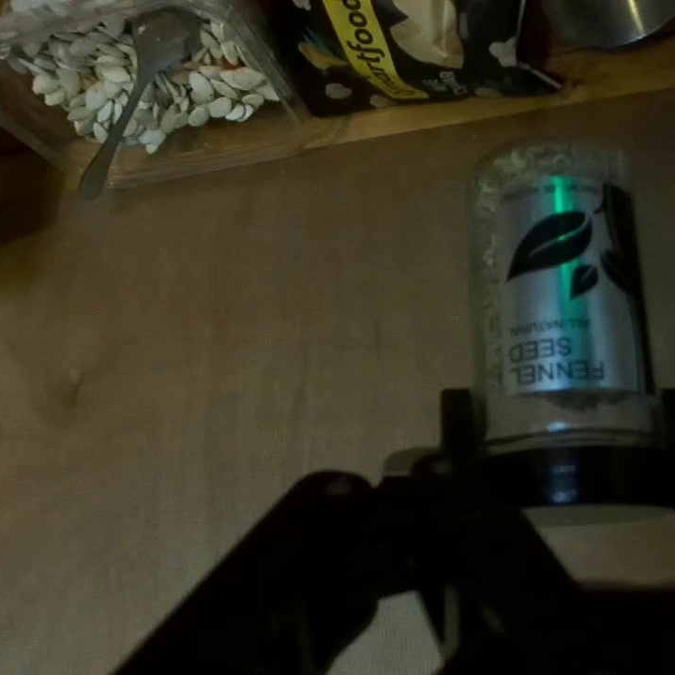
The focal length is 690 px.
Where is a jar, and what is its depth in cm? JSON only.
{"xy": [563, 373], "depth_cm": 14.6}
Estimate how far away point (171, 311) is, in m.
0.48
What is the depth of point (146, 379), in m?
0.46
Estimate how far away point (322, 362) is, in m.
0.44
